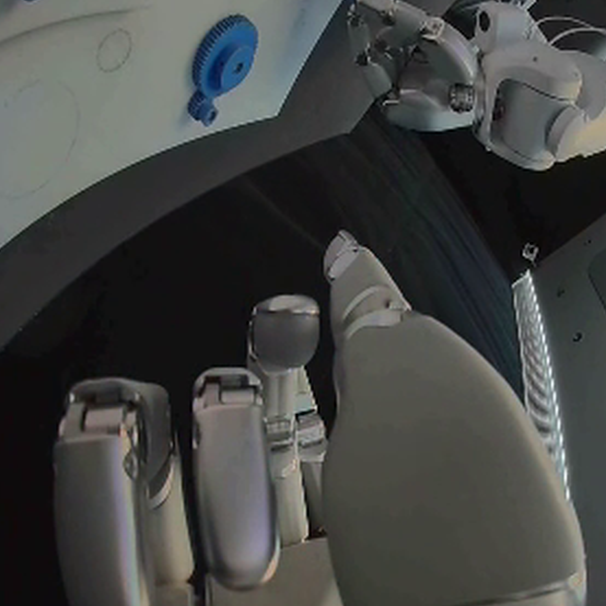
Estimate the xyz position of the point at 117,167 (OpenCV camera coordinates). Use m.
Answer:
(-0.153, -0.092, 0.215)

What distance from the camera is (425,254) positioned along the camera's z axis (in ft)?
4.599

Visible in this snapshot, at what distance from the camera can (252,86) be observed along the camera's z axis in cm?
29.5

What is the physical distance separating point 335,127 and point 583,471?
5.530 feet

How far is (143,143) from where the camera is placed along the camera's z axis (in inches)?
8.83

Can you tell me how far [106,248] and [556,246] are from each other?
336.1 centimetres

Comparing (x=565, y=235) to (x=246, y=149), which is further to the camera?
(x=565, y=235)

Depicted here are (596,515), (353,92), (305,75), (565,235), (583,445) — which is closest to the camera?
(305,75)

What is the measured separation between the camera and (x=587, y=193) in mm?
1913

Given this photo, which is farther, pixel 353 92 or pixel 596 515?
pixel 596 515

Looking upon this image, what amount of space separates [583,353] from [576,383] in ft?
0.727

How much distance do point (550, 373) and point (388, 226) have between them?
1463mm

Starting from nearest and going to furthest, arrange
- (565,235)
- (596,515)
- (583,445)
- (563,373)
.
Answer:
(596,515), (583,445), (563,373), (565,235)

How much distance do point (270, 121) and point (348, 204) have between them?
739 millimetres

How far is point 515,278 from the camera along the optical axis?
2553 millimetres

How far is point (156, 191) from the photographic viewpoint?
0.296 m

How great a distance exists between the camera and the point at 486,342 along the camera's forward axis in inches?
58.61

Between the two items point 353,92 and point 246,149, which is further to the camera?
point 353,92

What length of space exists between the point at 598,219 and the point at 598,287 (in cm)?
91.4

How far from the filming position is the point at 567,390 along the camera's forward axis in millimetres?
1310

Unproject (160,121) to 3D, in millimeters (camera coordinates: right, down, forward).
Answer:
(-122, -124, 225)

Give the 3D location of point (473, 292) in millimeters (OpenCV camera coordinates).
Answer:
(1075, -85, 1676)

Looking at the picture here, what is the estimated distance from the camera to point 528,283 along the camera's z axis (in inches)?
92.31
